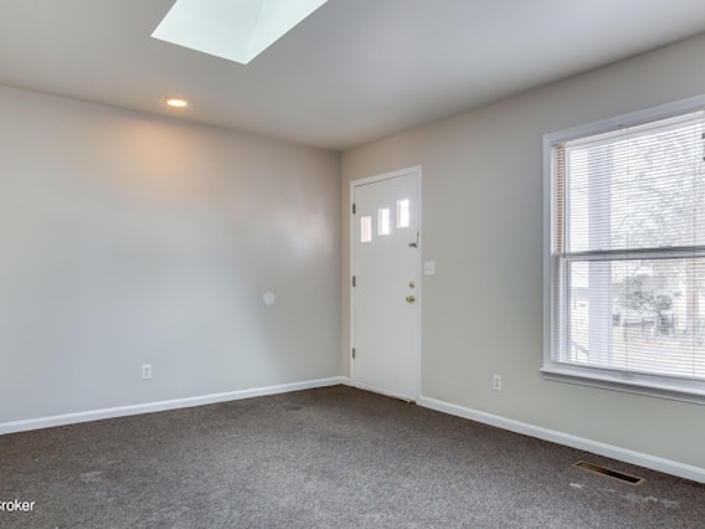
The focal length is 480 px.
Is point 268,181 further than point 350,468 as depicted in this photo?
Yes

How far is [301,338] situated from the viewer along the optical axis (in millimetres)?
4930

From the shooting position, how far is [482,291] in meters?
3.75

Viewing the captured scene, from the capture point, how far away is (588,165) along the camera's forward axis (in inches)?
123

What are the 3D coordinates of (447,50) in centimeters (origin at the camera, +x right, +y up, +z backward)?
(56, 127, -284)

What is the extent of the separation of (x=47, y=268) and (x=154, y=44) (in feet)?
6.24

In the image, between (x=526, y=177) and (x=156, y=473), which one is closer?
(x=156, y=473)

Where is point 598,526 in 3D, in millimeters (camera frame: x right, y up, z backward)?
(1121, -1194, -2159)

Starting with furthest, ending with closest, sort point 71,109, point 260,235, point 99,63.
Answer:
point 260,235
point 71,109
point 99,63

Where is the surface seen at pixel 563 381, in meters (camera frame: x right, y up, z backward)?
(1.42, -0.78, -3.19)

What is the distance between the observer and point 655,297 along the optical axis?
278cm

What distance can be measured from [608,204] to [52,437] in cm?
404

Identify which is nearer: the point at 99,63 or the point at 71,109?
the point at 99,63

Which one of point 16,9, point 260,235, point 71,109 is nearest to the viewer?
point 16,9

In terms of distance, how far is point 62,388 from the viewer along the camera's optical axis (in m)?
3.68

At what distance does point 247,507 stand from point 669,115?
3124mm

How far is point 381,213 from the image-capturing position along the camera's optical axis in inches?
187

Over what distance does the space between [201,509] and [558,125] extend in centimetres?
315

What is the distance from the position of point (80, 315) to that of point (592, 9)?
3.95m

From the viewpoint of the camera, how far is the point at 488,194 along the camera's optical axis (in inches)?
147

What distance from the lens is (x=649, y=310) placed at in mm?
2803

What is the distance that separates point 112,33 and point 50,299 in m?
2.03

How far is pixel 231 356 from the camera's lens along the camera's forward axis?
4.48 metres
